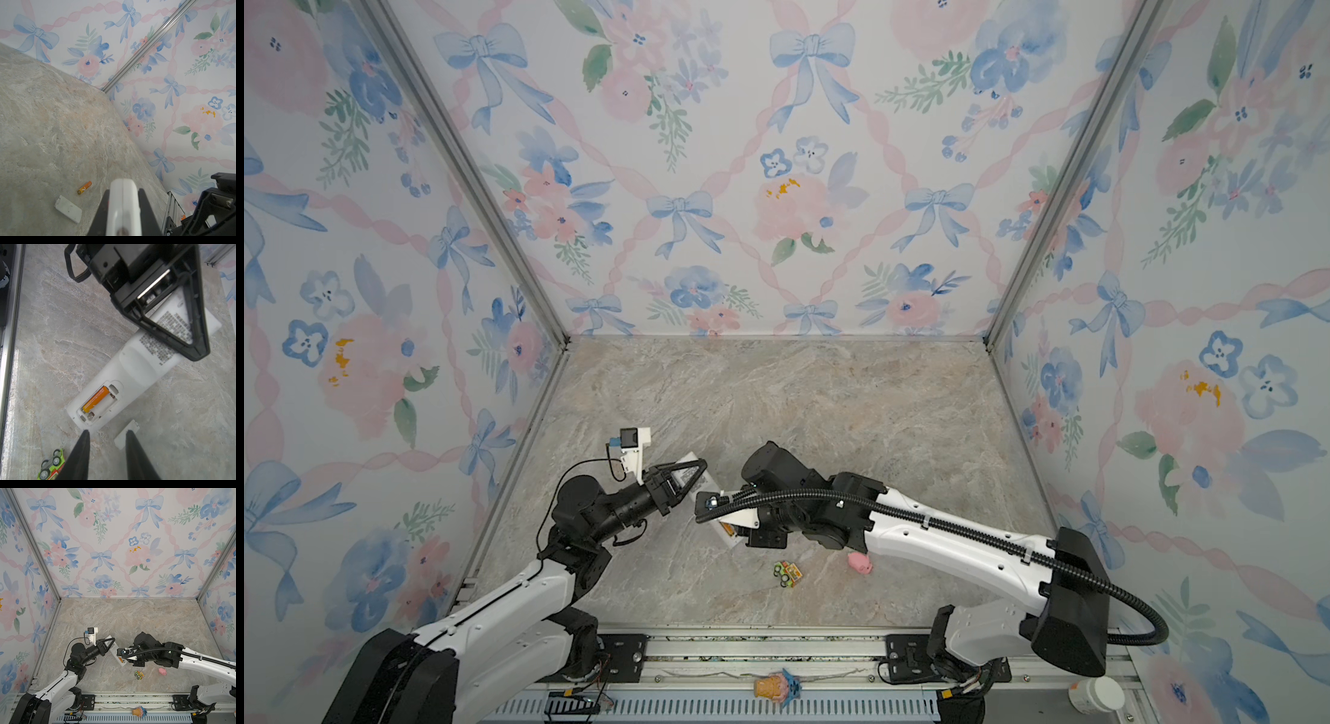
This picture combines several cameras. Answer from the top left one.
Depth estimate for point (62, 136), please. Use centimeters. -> 37.0
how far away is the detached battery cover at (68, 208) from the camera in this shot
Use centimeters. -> 25.5
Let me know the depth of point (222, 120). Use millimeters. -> 636
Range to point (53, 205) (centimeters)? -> 24.6
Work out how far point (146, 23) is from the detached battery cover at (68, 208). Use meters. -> 0.823
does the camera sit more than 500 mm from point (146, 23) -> yep
